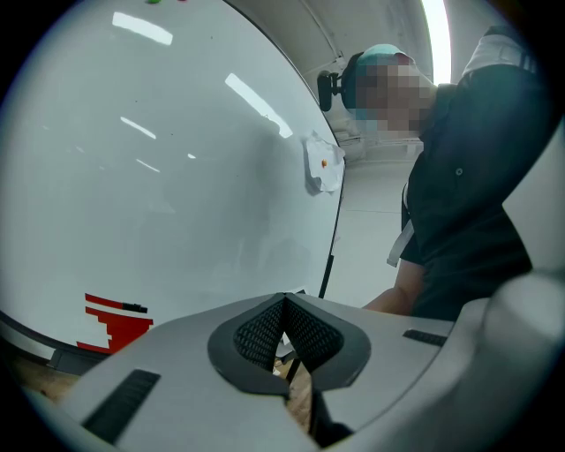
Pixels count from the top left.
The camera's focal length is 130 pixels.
Estimate the real-world distance between the paper near <322, 164> and the surface at <366, 161>.
(A) 4464 millimeters
(B) 1072 millimeters
(C) 2187 millimeters
-> C
Which is closer: the surface at <372, 146>, the paper near <322, 164>?
(A) the paper near <322, 164>
(B) the surface at <372, 146>
-> A
distance from camera to the surface at <368, 278>?
(A) 1483 millimeters
(B) 2462 millimeters
-> A
Roughly how much farther back than the surface at <320, 341> is the surface at <229, 231>?
(A) 41 millimeters
(B) 166 millimeters
(C) 83 millimeters
-> B
Please report the distance between the lens and the surface at <369, 142>.
(A) 7388 millimeters
(B) 1569 millimeters
(C) 723 millimeters
(D) 3405 millimeters
-> B
How far back from the lens is the surface at <366, 161>?
(A) 1948 millimeters
(B) 4007 millimeters
-> A
